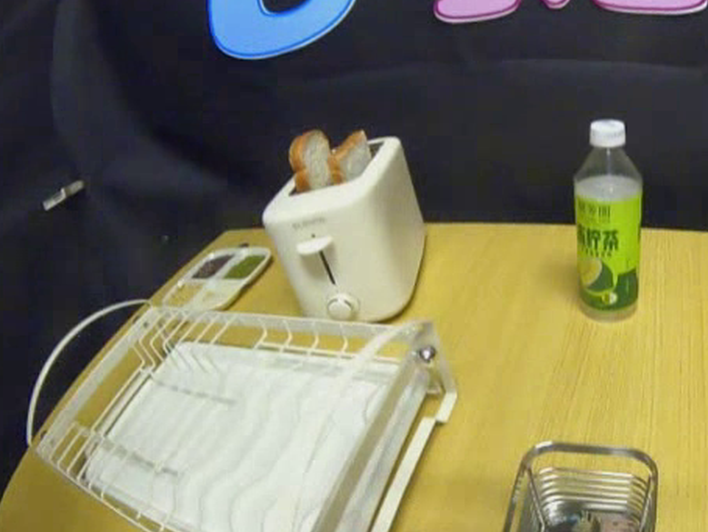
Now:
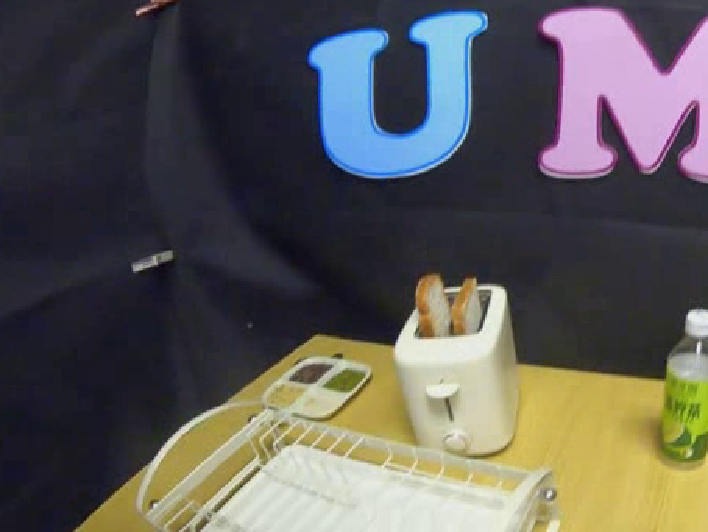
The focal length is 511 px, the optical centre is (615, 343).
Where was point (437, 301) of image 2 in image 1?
[316, 158]
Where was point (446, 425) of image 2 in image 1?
[329, 288]
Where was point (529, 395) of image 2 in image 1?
[434, 254]
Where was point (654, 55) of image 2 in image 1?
out of view
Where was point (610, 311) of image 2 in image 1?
[524, 157]
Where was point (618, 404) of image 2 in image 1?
[534, 255]
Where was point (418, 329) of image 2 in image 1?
[295, 189]
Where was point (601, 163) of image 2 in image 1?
[503, 3]
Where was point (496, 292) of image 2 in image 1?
[389, 143]
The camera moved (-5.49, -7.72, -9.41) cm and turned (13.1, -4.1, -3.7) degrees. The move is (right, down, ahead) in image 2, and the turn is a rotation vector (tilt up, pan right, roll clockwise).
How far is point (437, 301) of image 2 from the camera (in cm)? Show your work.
Same point in image 1: (316, 158)
Lens distortion: too large to triangulate
Depth by eye: about 60.0 cm
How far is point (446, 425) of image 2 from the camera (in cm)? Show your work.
Same point in image 1: (329, 288)
Lens distortion: too large to triangulate
Depth by eye: about 57.2 cm
